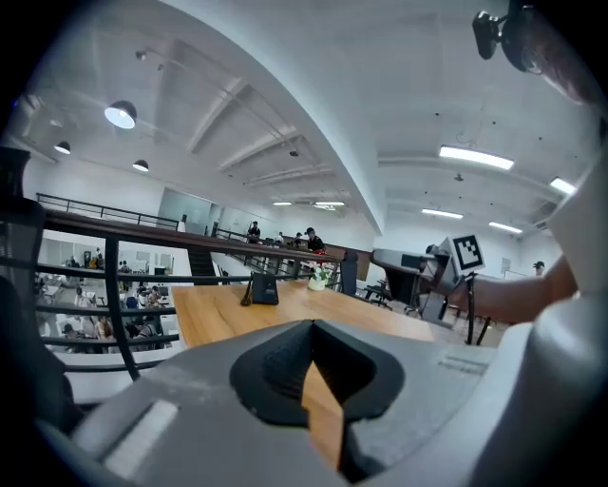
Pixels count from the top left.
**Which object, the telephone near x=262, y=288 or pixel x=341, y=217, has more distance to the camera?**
pixel x=341, y=217

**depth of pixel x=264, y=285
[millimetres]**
684 millimetres from the camera.

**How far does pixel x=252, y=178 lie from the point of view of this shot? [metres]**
The camera is 6.103 metres from pixel x=252, y=178.

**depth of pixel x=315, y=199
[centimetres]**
Somewhere near 601.1 centimetres.

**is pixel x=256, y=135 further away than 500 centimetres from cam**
No

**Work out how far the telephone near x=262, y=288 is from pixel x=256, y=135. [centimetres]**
The distance is about 435.0 centimetres.

